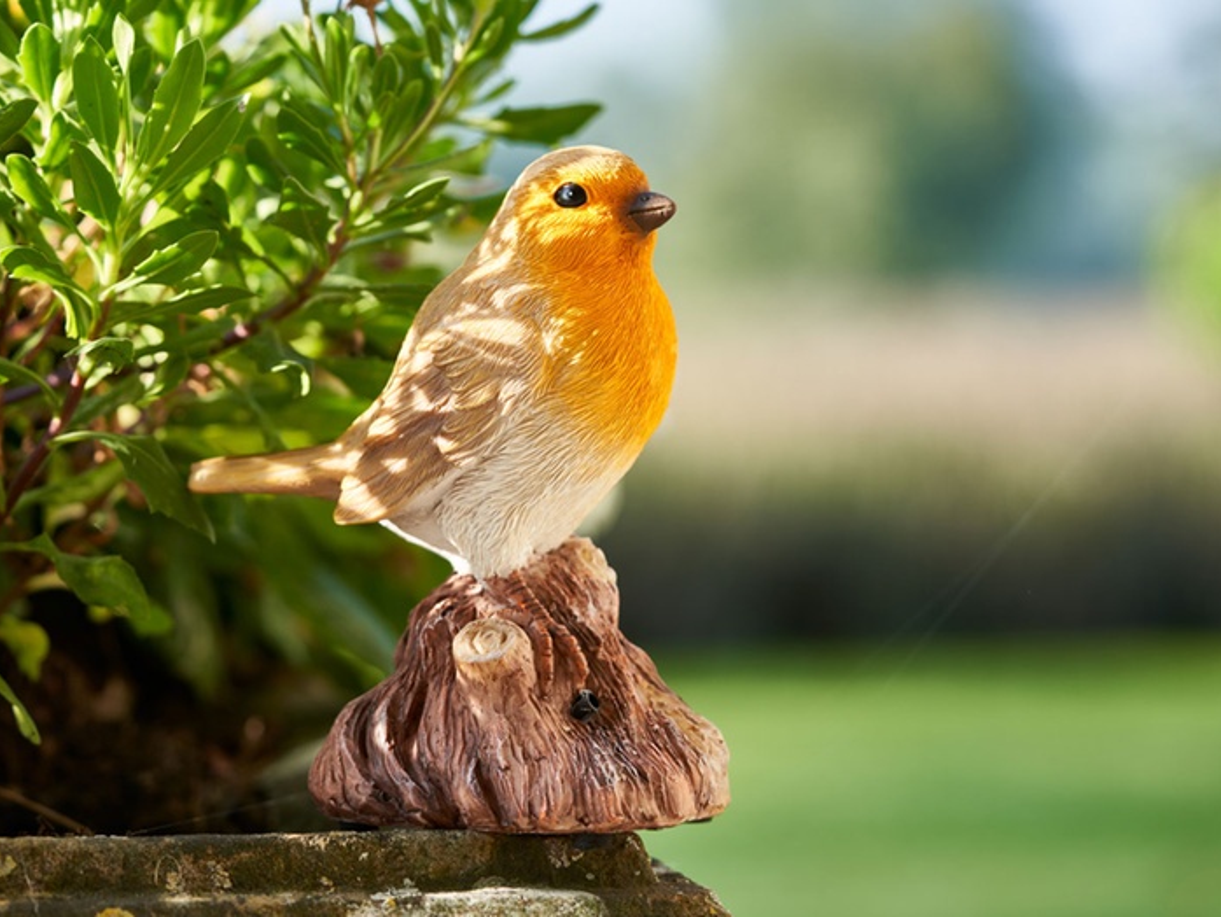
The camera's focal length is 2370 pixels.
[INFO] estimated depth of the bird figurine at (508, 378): 568 mm
